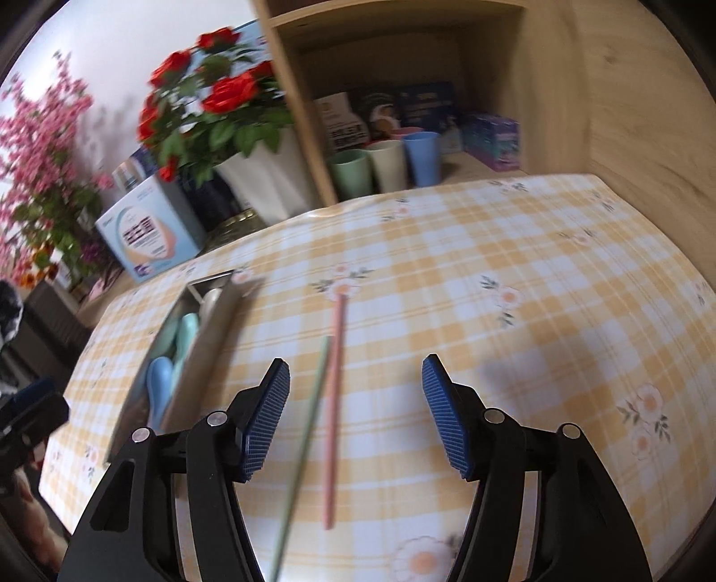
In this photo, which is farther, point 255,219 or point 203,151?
point 255,219

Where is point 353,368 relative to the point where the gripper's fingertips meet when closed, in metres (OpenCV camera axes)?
(-0.001, 0.023, 0.102)

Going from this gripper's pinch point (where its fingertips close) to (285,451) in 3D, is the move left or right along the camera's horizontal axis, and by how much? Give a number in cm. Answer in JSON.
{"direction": "left", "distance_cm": 5.4}

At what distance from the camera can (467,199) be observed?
0.388 meters

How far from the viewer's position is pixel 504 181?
1.335 ft

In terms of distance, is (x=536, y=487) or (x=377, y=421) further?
(x=377, y=421)

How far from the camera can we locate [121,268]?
805mm

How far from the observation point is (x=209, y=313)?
10.99 inches

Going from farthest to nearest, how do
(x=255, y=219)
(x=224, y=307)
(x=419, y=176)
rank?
(x=255, y=219) > (x=419, y=176) > (x=224, y=307)

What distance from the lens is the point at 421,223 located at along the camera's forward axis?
36.8cm

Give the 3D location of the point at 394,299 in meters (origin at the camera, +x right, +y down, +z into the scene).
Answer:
(0.041, 0.001, 0.277)

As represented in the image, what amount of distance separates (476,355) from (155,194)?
66.5 cm

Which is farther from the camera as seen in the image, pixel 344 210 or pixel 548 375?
pixel 344 210

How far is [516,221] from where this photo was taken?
0.317 m

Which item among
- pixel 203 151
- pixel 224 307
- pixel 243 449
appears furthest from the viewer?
pixel 203 151

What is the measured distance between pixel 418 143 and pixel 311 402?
452 mm

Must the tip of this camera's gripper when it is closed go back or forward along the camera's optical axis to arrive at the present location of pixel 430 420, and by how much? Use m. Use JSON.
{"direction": "forward", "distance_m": 0.050}

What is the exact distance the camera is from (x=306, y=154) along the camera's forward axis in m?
0.392

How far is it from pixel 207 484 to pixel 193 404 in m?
0.225

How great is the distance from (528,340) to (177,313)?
15.90 inches

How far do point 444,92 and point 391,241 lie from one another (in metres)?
0.496

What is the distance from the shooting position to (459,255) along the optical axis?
29.8 centimetres

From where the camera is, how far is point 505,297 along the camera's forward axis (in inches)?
9.29

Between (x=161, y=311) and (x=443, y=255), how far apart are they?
1.506 ft

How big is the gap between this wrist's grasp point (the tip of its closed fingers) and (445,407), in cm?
5.2

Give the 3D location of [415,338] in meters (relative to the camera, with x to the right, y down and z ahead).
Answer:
(0.054, 0.035, 0.236)

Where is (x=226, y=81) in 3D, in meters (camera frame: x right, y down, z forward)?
(-0.169, -0.288, 0.256)
